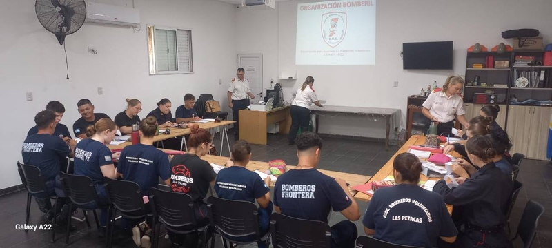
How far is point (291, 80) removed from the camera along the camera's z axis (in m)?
8.84

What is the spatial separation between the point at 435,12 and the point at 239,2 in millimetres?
4358

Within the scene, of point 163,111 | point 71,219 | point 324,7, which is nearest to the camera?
point 71,219

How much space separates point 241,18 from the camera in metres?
9.23

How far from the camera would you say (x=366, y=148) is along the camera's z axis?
24.3 feet

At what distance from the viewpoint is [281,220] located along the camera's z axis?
230 cm

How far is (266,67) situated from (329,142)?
8.23 feet

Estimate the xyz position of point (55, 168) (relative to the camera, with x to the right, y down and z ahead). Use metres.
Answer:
(-2.14, 0.43, 3.63)

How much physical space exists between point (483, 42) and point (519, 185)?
4.83 m

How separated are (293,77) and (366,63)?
1.69 meters

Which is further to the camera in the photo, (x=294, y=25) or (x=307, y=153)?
(x=294, y=25)

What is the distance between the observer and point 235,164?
2.64m

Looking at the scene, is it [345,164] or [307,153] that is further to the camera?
[345,164]

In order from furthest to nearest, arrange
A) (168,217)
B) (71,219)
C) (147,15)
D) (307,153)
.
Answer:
(147,15) > (71,219) > (168,217) > (307,153)

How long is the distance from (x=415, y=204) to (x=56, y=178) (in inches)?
131

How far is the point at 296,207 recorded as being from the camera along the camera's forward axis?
2.28 m

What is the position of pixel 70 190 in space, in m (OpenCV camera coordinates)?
(-1.82, 0.59, 3.31)

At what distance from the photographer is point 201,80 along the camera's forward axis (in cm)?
835

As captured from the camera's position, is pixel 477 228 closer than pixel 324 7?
Yes

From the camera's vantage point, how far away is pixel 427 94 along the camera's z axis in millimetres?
7277

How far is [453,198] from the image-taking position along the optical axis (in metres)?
2.34

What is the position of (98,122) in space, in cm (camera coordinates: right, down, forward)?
(-156, -1, 329)

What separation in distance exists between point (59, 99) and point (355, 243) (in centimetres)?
492
